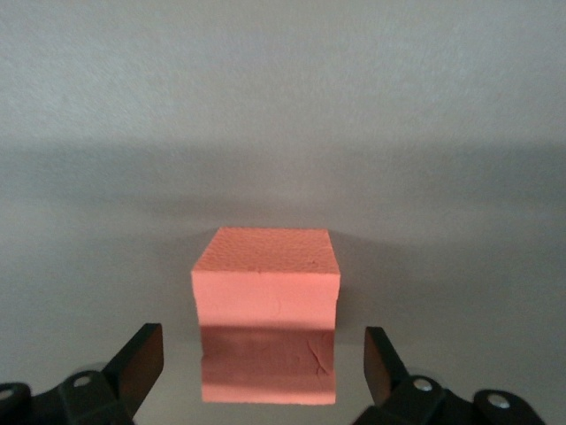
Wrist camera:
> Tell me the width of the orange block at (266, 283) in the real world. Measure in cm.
5.5 centimeters.
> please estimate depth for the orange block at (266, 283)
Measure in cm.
13.4 centimeters.
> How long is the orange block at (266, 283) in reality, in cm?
7.9 centimeters.
